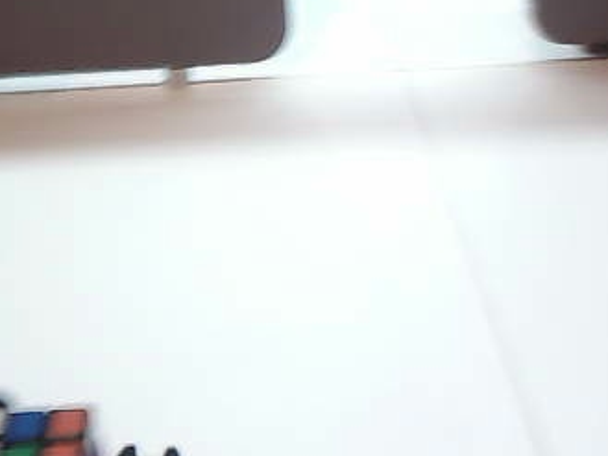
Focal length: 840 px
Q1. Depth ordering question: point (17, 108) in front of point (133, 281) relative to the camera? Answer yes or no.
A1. no

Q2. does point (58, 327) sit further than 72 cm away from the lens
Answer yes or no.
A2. no

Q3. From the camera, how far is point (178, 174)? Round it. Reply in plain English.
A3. Measured from the camera, point (178, 174) is 63 cm away.

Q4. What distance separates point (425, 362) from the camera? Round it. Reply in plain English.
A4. The scene depth at point (425, 362) is 48 cm.

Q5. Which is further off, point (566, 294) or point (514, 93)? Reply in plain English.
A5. As for point (566, 294) and point (514, 93), the farther away is point (514, 93).

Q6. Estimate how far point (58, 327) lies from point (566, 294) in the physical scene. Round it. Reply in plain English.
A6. Going straight from point (566, 294) to point (58, 327) covers 31 cm.

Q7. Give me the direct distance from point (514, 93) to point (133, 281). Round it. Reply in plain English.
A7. The estimated distance from point (133, 281) to point (514, 93) is 36 cm.

